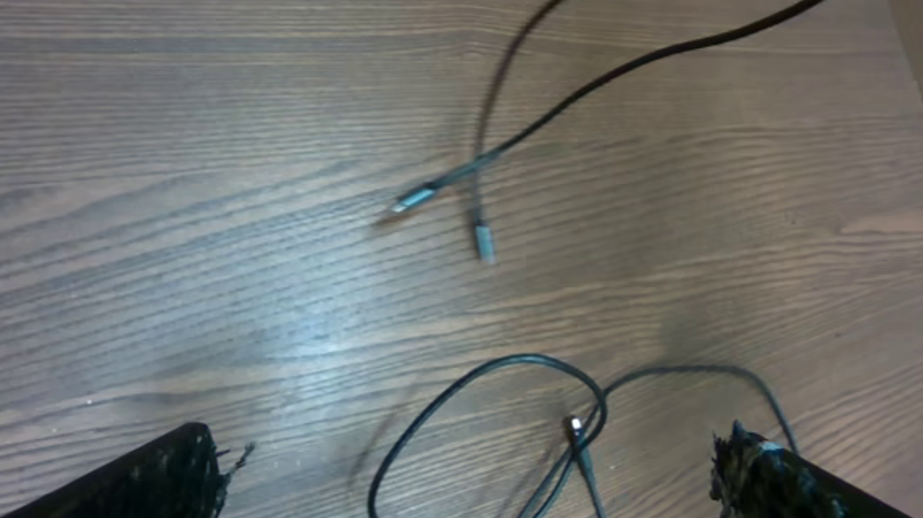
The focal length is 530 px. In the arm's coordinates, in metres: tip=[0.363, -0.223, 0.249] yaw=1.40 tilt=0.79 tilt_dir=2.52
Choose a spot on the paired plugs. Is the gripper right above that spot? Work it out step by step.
Paired plugs: at (417, 197)
Going straight down, the gripper lands at: (306, 410)
Offset right in the picture ≈ 0.065 m
Offset up in the picture ≈ 0.148 m
Picture right, in the arm's axes = (cos(yaw), sin(yaw)) = (cos(1.40), sin(1.40)) = (0.170, 0.985)
Picture up, in the arm's axes = (-sin(yaw), cos(yaw)) = (-0.985, 0.170)
Move = offset right × picture right + offset up × picture up = 0.065 × (0.170, 0.985) + 0.148 × (-0.985, 0.170) = (-0.135, 0.089) m
Goal = tip + move = (0.363, -0.223) + (-0.135, 0.089) = (0.228, -0.134) m
Distance to move = √((-0.135)² + 0.089²) = 0.162 m
Lined up (within 0.02 m)? 0.162 ≥ 0.02, so no
